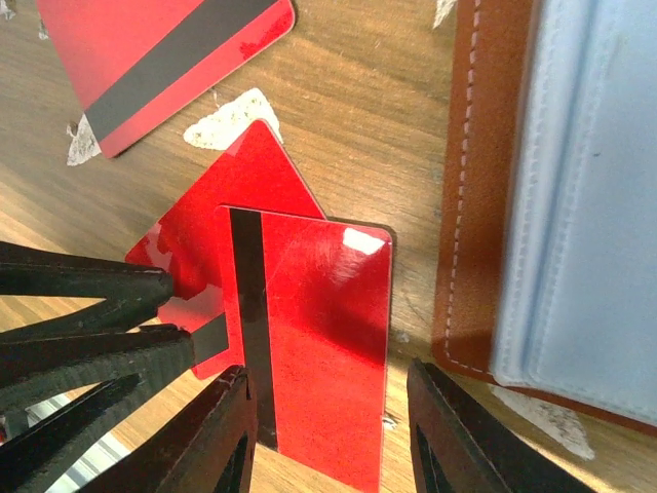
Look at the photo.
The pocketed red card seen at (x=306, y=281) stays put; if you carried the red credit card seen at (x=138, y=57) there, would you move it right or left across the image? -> right
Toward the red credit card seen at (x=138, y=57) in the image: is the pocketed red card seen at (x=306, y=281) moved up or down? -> up
